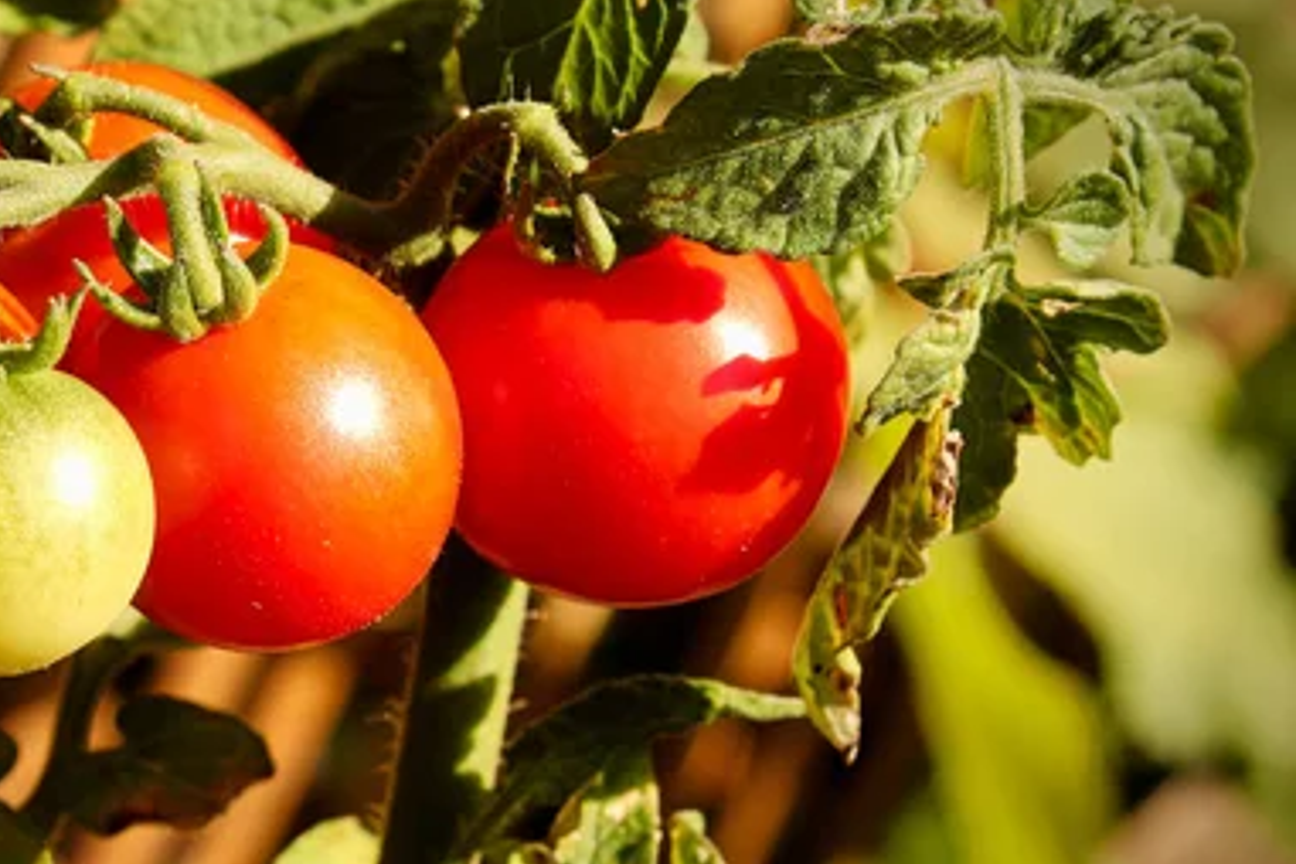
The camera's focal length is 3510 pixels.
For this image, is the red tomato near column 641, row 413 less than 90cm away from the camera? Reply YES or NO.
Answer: YES
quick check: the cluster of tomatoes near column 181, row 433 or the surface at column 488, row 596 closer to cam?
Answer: The cluster of tomatoes near column 181, row 433
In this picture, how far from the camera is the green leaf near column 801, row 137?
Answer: 37.8cm
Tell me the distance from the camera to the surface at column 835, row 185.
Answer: 37.6cm
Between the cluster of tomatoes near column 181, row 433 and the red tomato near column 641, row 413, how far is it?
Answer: 5.5cm
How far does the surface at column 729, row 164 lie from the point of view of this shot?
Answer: 37.8cm
